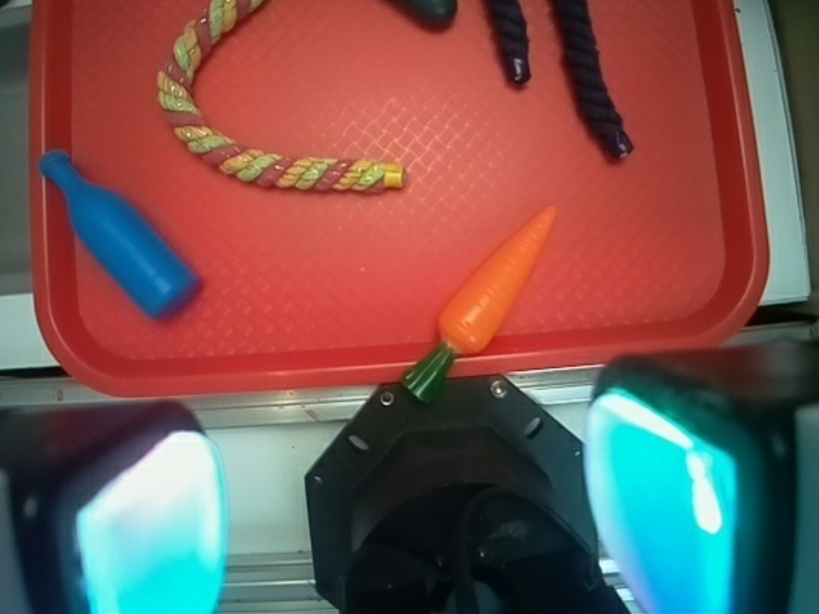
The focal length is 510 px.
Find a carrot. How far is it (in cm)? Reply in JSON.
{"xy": [499, 284], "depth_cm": 27.3}
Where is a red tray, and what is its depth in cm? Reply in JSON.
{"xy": [80, 340], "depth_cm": 27.7}
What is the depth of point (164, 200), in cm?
28.8
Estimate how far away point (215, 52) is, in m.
0.292
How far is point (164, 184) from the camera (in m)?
0.289
